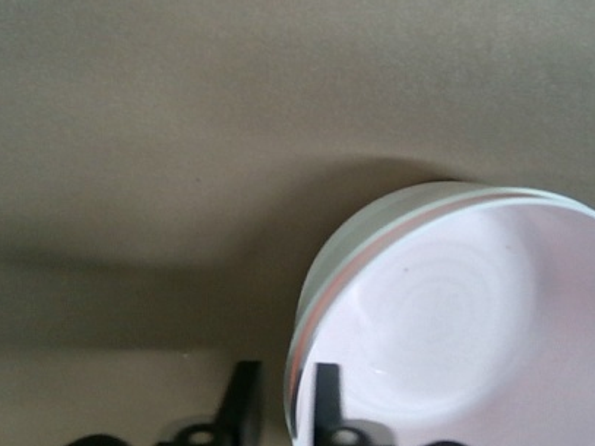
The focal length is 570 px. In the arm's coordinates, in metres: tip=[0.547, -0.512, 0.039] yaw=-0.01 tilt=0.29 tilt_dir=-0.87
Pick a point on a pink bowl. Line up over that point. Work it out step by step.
Pink bowl: at (493, 331)
Going straight down, the gripper lands at: (287, 419)
Error right in the image ~ 0.078 m
Error up in the image ~ 0.003 m
Image right, in the arm's axes = (cos(yaw), sin(yaw)) = (cos(-0.01), sin(-0.01)) = (1.000, -0.010)
Image up, in the arm's axes = (-sin(yaw), cos(yaw)) = (0.010, 1.000)
Move = error right * image right + error up * image up = 0.078 * (1.000, -0.010) + 0.003 * (0.010, 1.000) = (0.078, 0.002) m
Goal = tip + move = (0.547, -0.512) + (0.078, 0.002) = (0.625, -0.510) m
Distance to move = sqrt(0.078**2 + 0.002**2) = 0.078 m
Lined up to begin with (within 0.02 m)? 0.078 >= 0.02, so no
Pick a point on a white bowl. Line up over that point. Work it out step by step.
White bowl: at (334, 263)
Going straight down, the gripper lands at: (287, 419)
Error right in the image ~ 0.017 m
Error up in the image ~ 0.041 m
Image right, in the arm's axes = (cos(yaw), sin(yaw)) = (cos(-0.01), sin(-0.01)) = (1.000, -0.010)
Image up, in the arm's axes = (-sin(yaw), cos(yaw)) = (0.010, 1.000)
Move = error right * image right + error up * image up = 0.017 * (1.000, -0.010) + 0.041 * (0.010, 1.000) = (0.017, 0.041) m
Goal = tip + move = (0.547, -0.512) + (0.017, 0.041) = (0.564, -0.471) m
Distance to move = sqrt(0.017**2 + 0.041**2) = 0.044 m
Lined up to begin with (within 0.02 m)? 0.044 >= 0.02, so no
